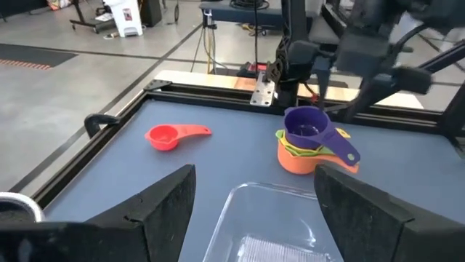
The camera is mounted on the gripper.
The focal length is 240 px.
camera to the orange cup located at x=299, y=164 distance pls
About 410 mm
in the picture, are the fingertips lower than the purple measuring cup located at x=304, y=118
Yes
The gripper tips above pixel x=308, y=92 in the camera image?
No
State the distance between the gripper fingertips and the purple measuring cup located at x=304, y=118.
About 337 mm
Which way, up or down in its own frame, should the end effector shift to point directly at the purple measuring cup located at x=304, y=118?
Down
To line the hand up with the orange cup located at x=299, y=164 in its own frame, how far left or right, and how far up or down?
Right: 102 mm and down: 136 mm
